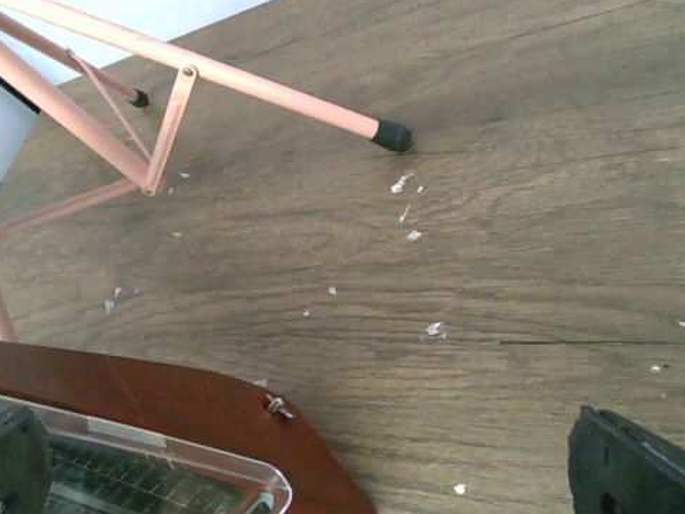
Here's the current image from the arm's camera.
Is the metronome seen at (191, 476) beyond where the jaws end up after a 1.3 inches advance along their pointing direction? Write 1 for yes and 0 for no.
1

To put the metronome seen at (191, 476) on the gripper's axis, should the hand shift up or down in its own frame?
down

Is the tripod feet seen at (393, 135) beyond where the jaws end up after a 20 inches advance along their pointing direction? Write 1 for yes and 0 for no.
0

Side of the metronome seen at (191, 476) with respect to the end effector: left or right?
left

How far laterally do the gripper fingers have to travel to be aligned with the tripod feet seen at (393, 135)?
right by 5.8 centimetres

